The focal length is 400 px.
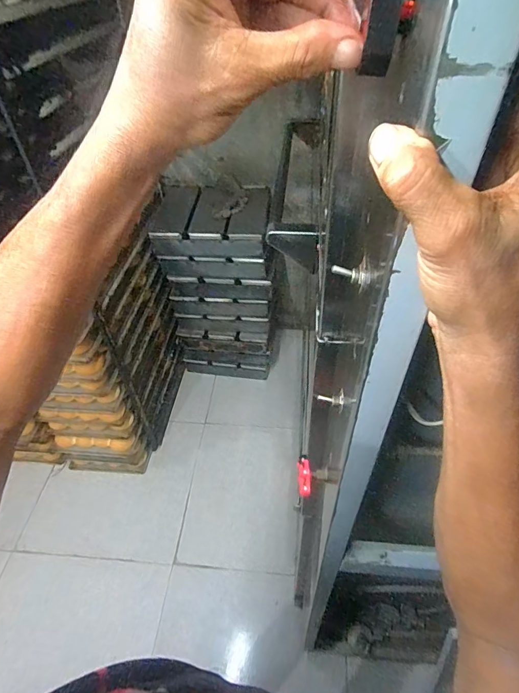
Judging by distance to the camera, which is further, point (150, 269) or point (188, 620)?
point (150, 269)

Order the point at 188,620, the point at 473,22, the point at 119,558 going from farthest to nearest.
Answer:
the point at 119,558 → the point at 188,620 → the point at 473,22

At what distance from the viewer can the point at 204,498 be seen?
1477 millimetres

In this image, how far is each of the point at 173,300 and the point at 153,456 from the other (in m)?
0.63

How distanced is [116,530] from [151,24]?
5.090 feet

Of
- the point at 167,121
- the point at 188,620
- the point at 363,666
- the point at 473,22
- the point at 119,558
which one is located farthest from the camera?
the point at 119,558

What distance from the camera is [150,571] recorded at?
132.5cm

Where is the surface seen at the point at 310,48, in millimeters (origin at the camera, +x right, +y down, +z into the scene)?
(24, -138, 190)

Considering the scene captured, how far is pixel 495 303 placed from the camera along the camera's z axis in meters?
0.18

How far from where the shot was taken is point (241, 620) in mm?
1196

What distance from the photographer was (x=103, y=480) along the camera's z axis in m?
1.54

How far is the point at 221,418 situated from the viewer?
171.5cm

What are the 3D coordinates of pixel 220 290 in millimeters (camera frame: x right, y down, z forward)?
(-154, -218, 1574)

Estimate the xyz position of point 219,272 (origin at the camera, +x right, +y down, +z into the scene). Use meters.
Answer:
(-0.151, -0.274, 1.510)

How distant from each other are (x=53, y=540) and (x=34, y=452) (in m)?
0.34

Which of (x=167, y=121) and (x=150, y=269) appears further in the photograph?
(x=150, y=269)

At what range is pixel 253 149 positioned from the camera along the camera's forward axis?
147.4cm

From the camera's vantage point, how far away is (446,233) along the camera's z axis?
0.16m

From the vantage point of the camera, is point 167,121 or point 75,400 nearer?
point 167,121

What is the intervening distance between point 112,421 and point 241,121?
1141 millimetres

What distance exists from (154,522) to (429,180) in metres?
1.52

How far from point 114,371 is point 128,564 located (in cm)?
67.3

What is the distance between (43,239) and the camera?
0.24 metres
